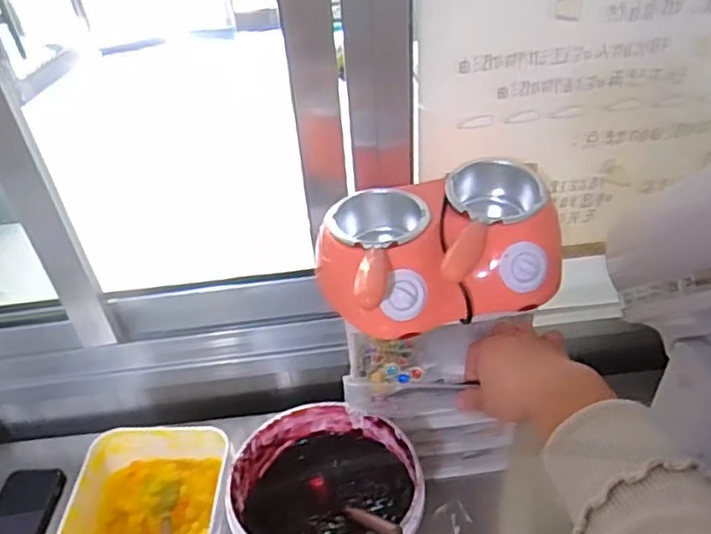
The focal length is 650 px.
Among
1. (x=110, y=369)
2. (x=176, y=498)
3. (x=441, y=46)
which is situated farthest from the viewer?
(x=110, y=369)

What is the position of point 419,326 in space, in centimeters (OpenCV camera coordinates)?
(6.2, 5.9, 62.5)

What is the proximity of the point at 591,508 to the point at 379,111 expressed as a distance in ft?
1.448

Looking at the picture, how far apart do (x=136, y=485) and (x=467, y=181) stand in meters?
0.524

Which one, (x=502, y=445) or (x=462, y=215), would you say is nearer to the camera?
(x=462, y=215)

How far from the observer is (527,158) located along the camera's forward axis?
76.9 centimetres

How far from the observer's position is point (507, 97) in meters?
0.727

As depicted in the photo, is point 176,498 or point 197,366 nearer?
point 176,498

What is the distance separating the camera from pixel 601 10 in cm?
68.4

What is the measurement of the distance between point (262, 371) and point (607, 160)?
0.548 m

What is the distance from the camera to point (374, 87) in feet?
2.201

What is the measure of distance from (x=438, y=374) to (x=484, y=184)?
0.653ft

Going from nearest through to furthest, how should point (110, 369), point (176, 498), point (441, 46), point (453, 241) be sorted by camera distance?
point (453, 241)
point (441, 46)
point (176, 498)
point (110, 369)

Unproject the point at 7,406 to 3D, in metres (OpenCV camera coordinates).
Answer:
(-0.501, 0.202, 0.929)

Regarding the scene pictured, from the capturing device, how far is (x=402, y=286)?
60.6cm

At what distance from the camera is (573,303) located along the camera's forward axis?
0.753 m

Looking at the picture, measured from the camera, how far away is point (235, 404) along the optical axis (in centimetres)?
96.6

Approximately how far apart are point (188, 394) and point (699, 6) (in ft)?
2.620

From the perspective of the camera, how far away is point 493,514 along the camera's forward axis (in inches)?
35.19

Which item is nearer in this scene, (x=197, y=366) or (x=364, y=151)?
(x=364, y=151)

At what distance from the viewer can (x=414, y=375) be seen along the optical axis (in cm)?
64.2

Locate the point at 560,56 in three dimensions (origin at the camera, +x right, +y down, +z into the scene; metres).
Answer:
(0.215, -0.217, 0.707)

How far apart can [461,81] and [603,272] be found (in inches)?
10.21
